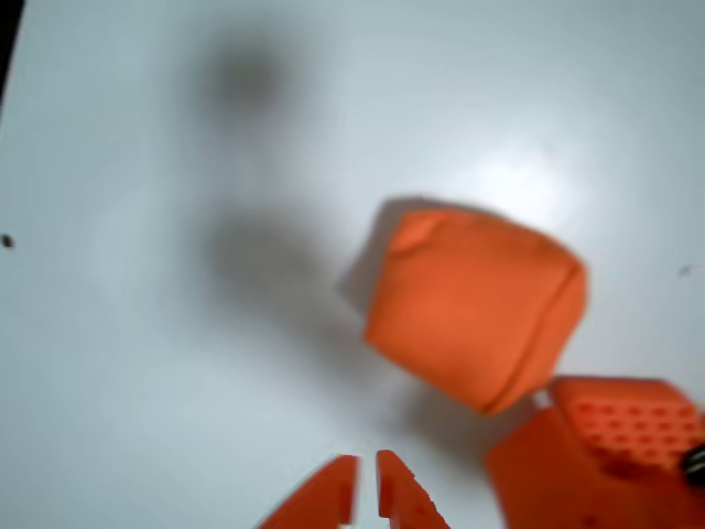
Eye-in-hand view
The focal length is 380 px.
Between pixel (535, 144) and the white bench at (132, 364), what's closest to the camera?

pixel (535, 144)

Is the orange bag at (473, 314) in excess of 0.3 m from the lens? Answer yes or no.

no

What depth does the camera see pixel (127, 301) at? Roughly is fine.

about 21 cm

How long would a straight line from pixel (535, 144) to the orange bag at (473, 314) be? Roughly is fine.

about 8 cm

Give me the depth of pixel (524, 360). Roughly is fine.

about 13 cm

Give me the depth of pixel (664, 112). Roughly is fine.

about 16 cm

